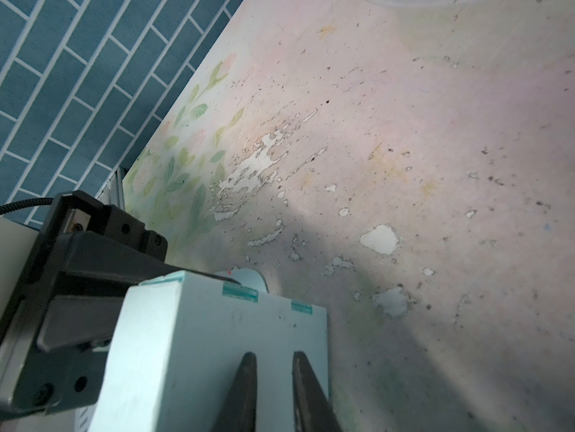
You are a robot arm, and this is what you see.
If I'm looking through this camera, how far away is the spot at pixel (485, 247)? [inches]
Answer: approx. 5.1 inches
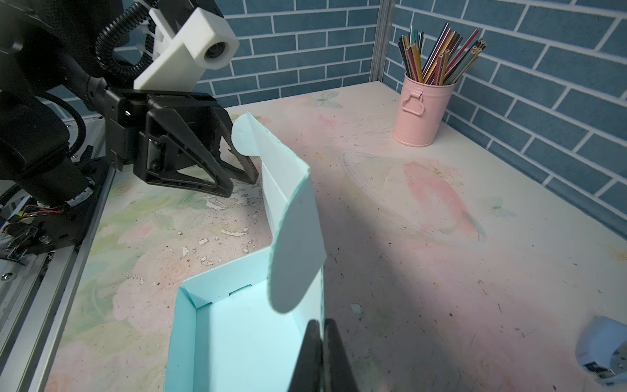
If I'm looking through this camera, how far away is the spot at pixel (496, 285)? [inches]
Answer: approx. 10.9 inches
